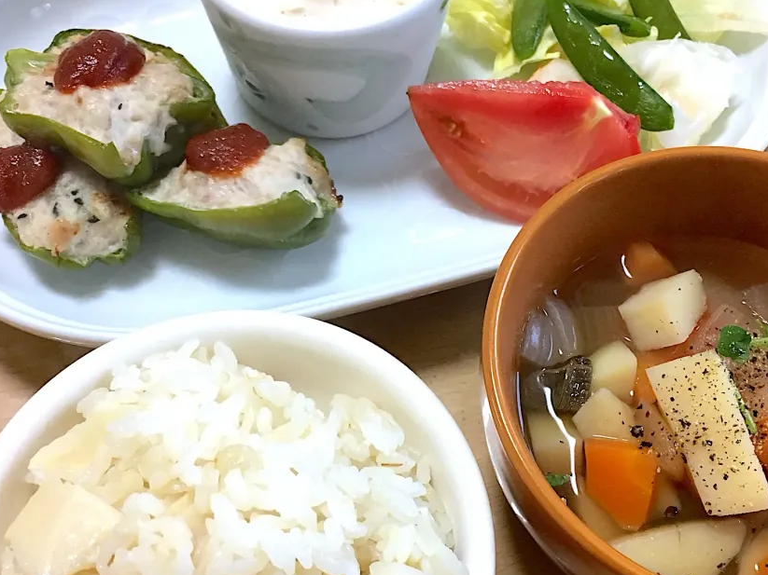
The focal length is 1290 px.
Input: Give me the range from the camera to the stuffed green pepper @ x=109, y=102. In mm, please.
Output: 347
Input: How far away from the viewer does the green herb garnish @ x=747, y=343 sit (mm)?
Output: 324
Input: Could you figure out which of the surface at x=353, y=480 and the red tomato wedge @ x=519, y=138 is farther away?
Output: red tomato wedge @ x=519, y=138
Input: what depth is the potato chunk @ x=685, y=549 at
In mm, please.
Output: 303
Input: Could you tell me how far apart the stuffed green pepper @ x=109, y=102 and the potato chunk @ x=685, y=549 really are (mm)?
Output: 190
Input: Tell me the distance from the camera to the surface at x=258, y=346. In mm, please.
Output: 310
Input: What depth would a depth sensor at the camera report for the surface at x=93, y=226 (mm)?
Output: 347
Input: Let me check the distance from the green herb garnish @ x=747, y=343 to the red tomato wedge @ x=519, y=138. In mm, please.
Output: 94
